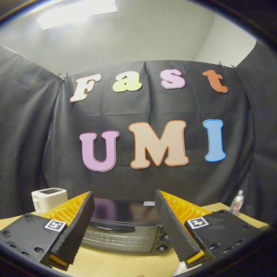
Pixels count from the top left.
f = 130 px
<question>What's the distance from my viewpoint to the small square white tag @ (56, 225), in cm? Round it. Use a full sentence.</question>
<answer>The distance from the camera to the small square white tag @ (56, 225) is 5 cm.</answer>
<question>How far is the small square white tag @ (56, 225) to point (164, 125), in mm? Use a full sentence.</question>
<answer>The direct distance between the small square white tag @ (56, 225) and point (164, 125) works out to 786 mm.</answer>
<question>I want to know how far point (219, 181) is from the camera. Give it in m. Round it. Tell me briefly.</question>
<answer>Point (219, 181) appears at a camera distance of 0.67 m.</answer>
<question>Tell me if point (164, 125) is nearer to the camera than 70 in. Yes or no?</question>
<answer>Yes</answer>
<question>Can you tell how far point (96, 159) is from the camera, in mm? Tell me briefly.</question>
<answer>Point (96, 159) appears at a camera distance of 812 mm.</answer>
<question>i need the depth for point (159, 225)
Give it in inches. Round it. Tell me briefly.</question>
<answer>The depth of point (159, 225) is 10 in.</answer>
